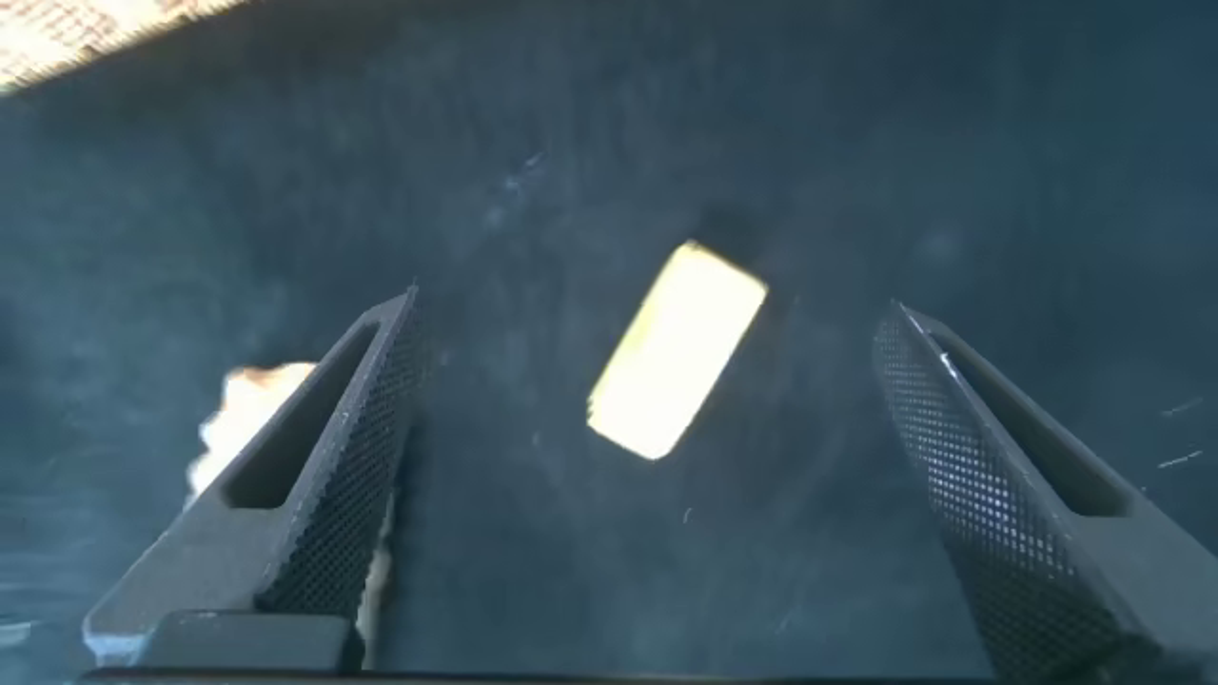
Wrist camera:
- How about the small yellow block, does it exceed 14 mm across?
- Yes
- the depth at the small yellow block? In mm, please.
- 189 mm
